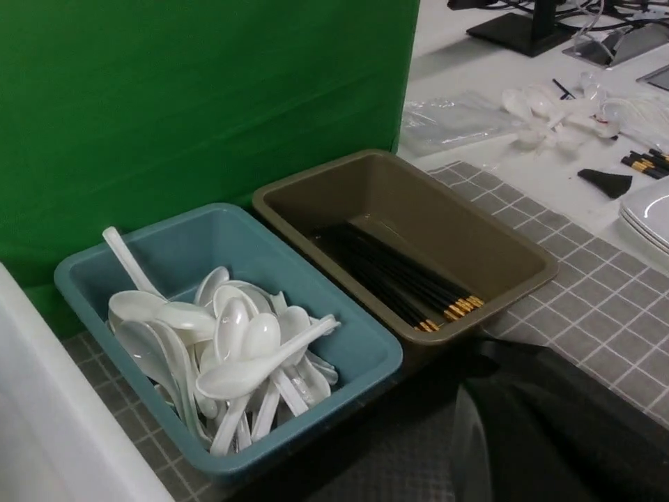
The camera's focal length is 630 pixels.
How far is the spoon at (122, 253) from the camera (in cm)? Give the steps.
Actual size ~ 8.1 cm
Edges: (105, 229), (150, 292)
Apparent size = sqrt((150 - 105)**2 + (292 - 229)**2) = 77 px
Depth = focal length * actual size / apparent size = 630 * 8.1 / 77 = 66.3 cm
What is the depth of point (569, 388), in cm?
64.3
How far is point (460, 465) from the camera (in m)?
0.110
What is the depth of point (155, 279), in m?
0.712
